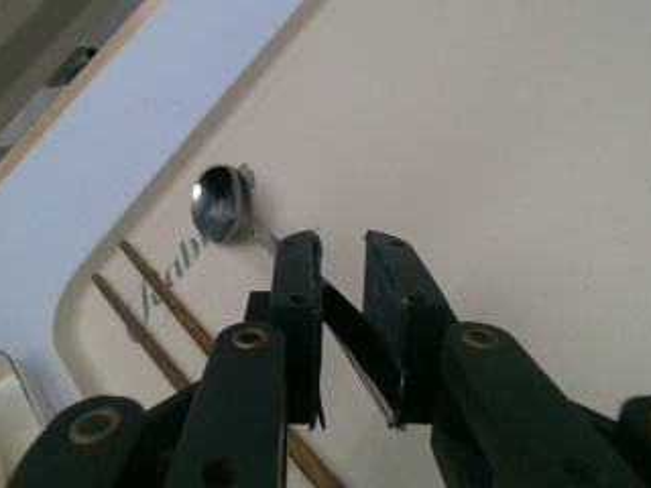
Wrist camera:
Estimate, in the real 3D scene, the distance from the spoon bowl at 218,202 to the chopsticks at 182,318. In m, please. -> 0.055 metres
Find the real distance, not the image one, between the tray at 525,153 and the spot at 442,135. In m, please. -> 0.034 metres
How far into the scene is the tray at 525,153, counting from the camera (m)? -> 0.168 metres
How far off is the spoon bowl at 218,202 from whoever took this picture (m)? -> 0.203 metres
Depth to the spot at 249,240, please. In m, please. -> 0.202 metres
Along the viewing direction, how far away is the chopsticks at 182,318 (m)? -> 0.189 metres
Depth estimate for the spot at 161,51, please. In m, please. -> 0.329 metres
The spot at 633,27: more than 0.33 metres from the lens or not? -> No
